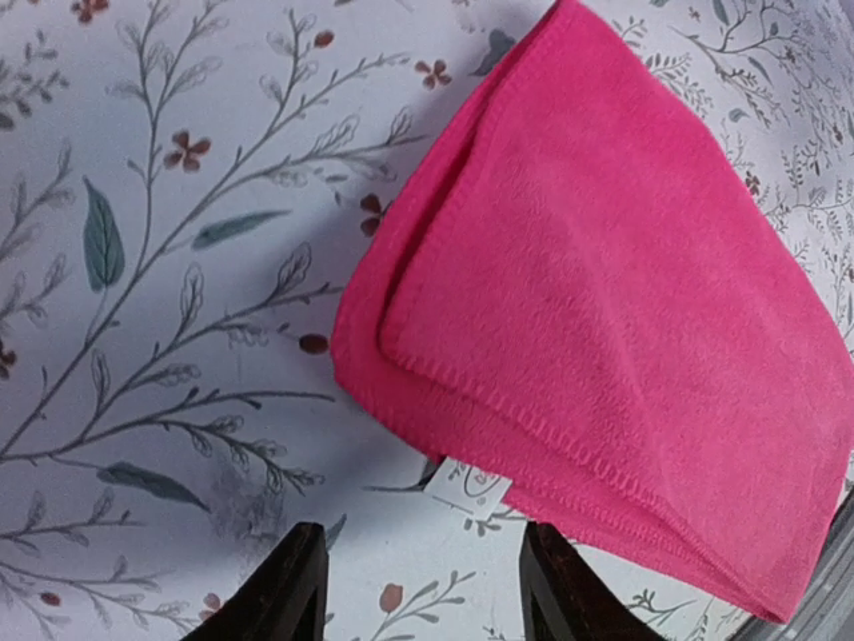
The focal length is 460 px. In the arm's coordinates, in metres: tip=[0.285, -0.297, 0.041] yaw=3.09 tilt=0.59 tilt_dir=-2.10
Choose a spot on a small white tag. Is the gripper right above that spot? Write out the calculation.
Small white tag: at (467, 488)
Where the gripper would land: (389, 496)
Gap right in the picture: about 0.025 m
Gap up in the picture: about 0.000 m
Picture right, in the arm's axes = (cos(yaw), sin(yaw)) = (cos(3.09), sin(3.09)) = (-0.999, 0.052)
Picture up, in the arm's axes = (-sin(yaw), cos(yaw)) = (-0.052, -0.999)
Move = gap right * picture right + gap up * picture up = 0.025 * (-0.999, 0.052) + 0.000 * (-0.052, -0.999) = (-0.025, 0.001) m
New position = tip + move = (0.285, -0.297) + (-0.025, 0.001) = (0.260, -0.296) m
Distance to move = sqrt((-0.025)^2 + 0.001^2) = 0.025 m
Lined up (within 0.02 m)? 0.025 >= 0.02, so no
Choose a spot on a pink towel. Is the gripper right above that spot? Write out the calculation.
Pink towel: at (577, 317)
Where the gripper would land: (389, 496)
Gap right in the picture: about 0.052 m
Gap up in the picture: about 0.053 m
Picture right, in the arm's axes = (cos(yaw), sin(yaw)) = (cos(3.09), sin(3.09)) = (-0.999, 0.052)
Picture up, in the arm's axes = (-sin(yaw), cos(yaw)) = (-0.052, -0.999)
Move = gap right * picture right + gap up * picture up = 0.052 * (-0.999, 0.052) + 0.053 * (-0.052, -0.999) = (-0.055, -0.050) m
New position = tip + move = (0.285, -0.297) + (-0.055, -0.050) = (0.230, -0.347) m
Distance to move = sqrt((-0.055)^2 + (-0.050)^2) = 0.074 m
Lined up (within 0.02 m)? 0.074 >= 0.02, so no
